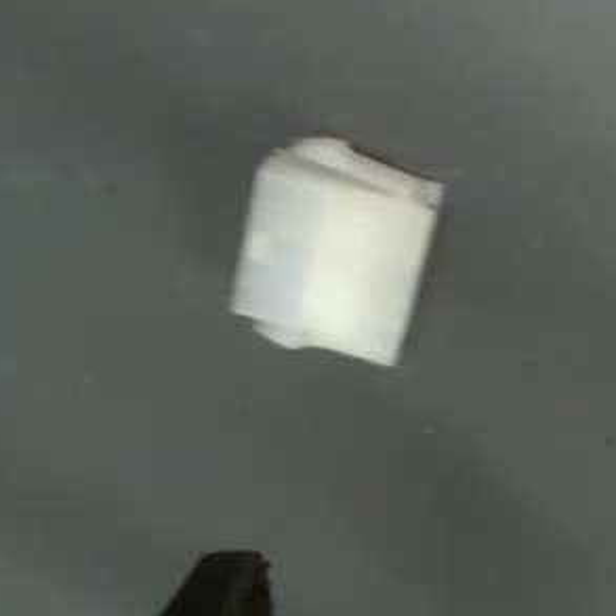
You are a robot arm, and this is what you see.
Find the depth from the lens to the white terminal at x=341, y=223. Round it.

17 centimeters

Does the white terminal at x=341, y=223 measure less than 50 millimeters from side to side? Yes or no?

yes

